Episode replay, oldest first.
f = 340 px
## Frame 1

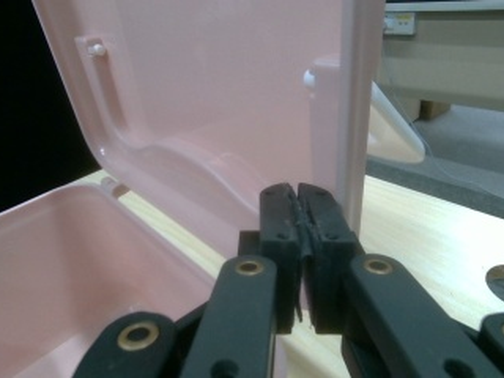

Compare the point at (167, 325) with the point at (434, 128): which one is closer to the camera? The point at (167, 325)
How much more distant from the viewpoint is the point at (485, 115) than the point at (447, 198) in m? 0.55 m
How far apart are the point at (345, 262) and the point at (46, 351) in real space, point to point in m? 0.29 m
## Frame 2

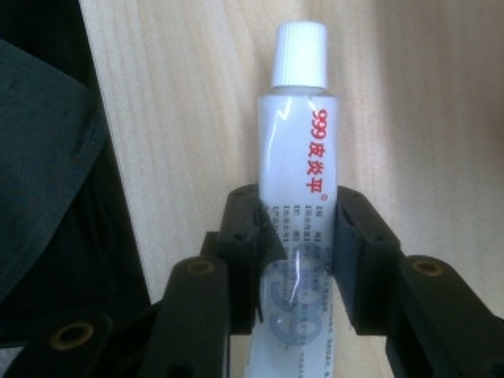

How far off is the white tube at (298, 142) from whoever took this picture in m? 0.08 m
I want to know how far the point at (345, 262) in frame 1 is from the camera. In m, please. 0.07 m
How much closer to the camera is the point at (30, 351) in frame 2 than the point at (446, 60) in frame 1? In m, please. 1.24 m
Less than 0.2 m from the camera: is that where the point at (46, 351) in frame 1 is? Nope
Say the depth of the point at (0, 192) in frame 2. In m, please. 0.19 m
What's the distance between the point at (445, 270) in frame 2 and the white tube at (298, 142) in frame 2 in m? 0.04 m
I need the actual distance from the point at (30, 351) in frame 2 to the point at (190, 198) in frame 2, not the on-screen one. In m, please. 0.07 m
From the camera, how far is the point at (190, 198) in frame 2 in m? 0.12 m
